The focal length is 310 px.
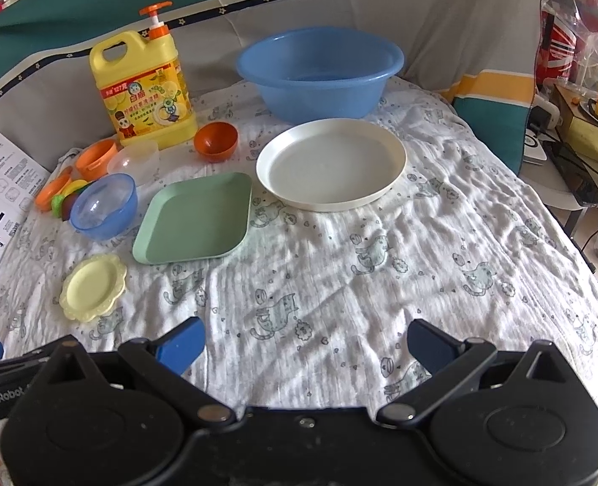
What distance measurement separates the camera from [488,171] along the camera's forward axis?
356 millimetres

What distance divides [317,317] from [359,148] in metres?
0.25

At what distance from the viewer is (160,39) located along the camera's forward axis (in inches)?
14.73

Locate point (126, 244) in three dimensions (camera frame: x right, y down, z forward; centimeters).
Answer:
(-21.5, 0.1, 35.0)

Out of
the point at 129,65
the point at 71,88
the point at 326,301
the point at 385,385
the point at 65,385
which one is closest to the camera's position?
the point at 65,385

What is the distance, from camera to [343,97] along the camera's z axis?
40.5cm

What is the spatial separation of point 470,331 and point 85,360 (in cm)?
25.8

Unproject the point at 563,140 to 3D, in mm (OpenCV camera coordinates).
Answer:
(553, -218, 457)

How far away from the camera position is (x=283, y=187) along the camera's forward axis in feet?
1.24

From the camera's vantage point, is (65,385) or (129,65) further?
(129,65)

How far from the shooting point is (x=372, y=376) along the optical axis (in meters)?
0.22

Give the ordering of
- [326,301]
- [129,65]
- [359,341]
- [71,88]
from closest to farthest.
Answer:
[359,341] < [326,301] < [129,65] < [71,88]

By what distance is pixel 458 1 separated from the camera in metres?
0.42

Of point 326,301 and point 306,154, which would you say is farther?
point 306,154

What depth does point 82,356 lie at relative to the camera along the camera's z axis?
0.223ft

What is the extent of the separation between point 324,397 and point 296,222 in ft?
0.61

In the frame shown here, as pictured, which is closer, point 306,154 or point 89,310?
point 89,310

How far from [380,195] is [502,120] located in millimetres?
324

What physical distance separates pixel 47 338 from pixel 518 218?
22.46 inches

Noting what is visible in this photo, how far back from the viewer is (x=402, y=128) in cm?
43.4

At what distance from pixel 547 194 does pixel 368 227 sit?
370mm

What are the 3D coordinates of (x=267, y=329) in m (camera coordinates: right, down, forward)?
(-0.027, 0.073, 0.259)

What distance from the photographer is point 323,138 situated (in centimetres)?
43.7
